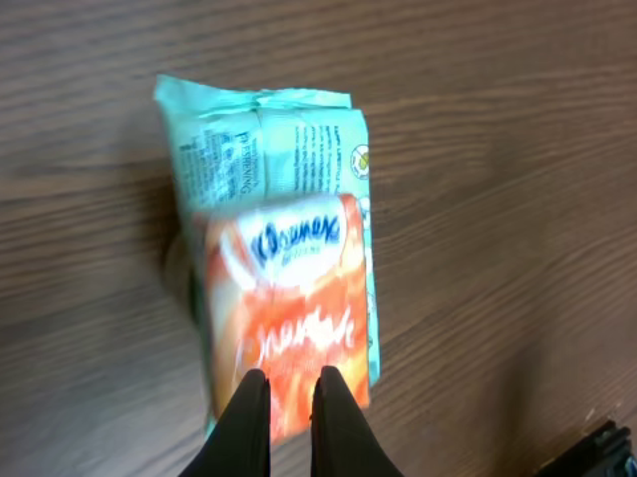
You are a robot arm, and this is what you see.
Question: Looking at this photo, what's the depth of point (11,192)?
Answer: 19.8 cm.

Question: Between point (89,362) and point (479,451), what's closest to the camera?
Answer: Point (89,362).

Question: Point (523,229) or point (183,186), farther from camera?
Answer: Point (523,229).

